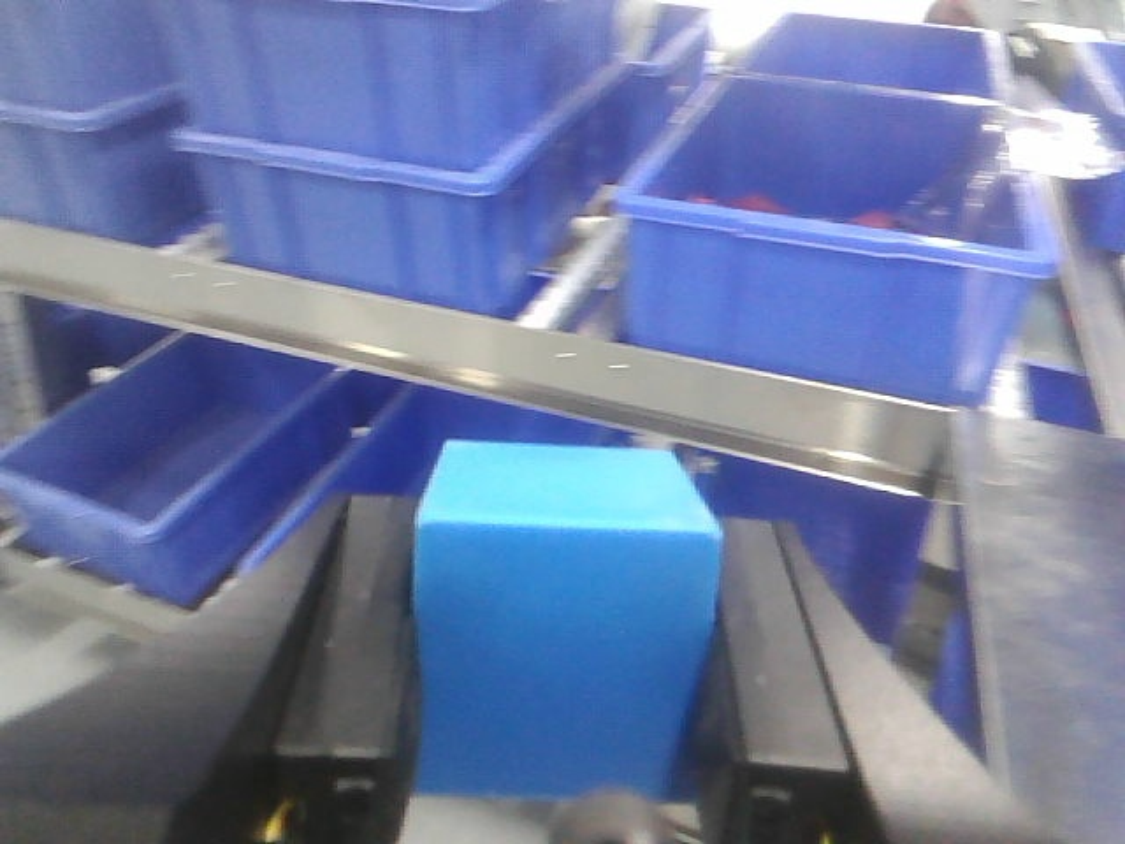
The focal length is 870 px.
Compared to 2 cm, is the blue block wider? Answer yes or no.
=> Yes
